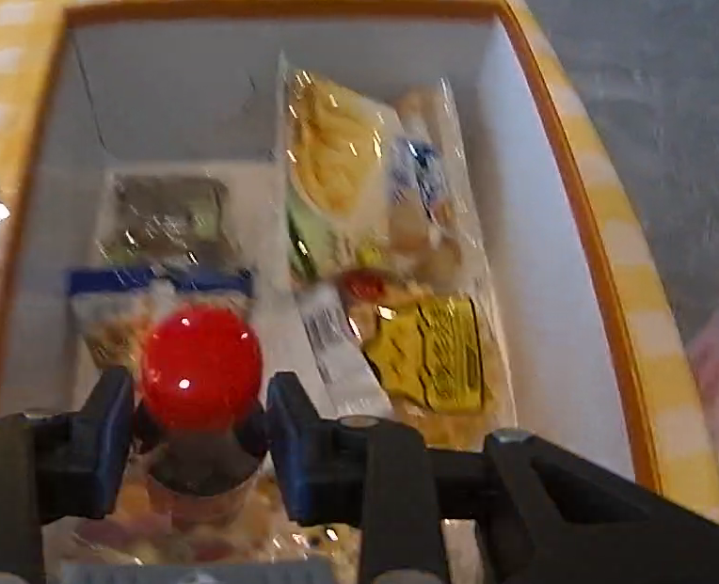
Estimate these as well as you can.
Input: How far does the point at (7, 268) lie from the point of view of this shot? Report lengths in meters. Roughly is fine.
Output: 0.22
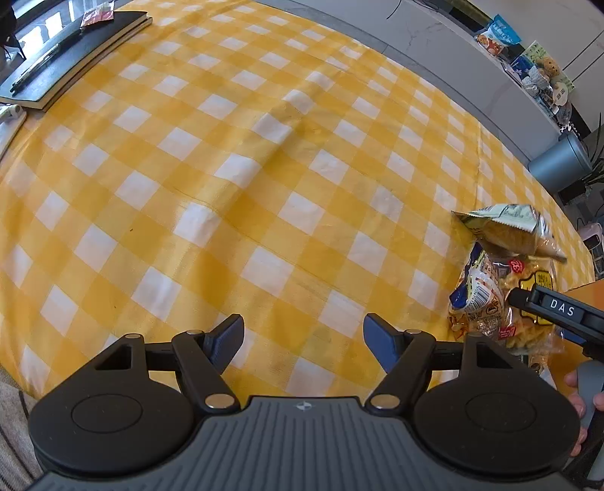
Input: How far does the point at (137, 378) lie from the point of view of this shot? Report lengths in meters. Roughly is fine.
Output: 0.06
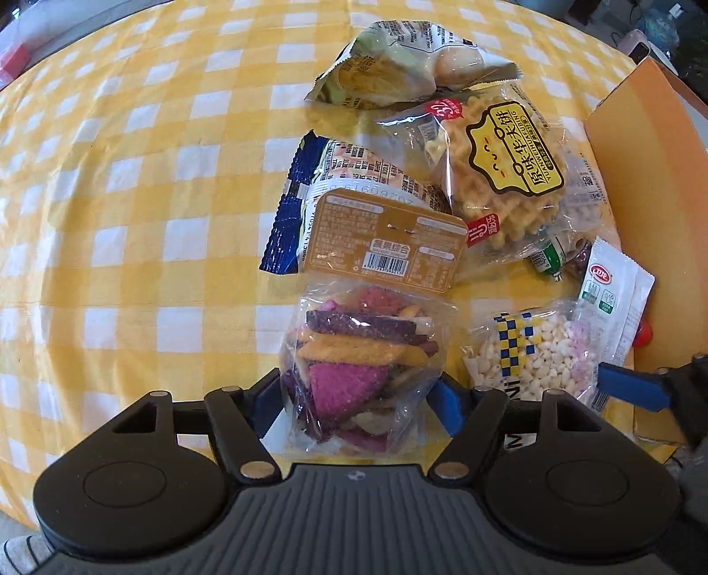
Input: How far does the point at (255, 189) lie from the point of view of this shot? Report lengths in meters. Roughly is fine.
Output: 0.19
